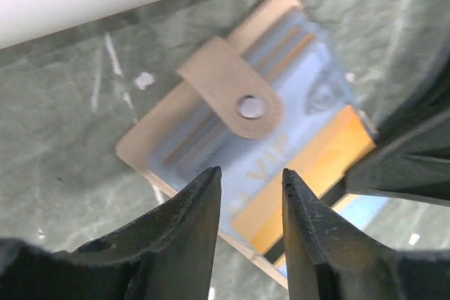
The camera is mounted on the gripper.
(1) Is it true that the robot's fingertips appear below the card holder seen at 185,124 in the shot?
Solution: yes
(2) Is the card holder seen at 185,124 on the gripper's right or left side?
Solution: left
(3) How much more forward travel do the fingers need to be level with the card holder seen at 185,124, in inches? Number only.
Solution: 1.1
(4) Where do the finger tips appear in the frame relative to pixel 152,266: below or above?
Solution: above
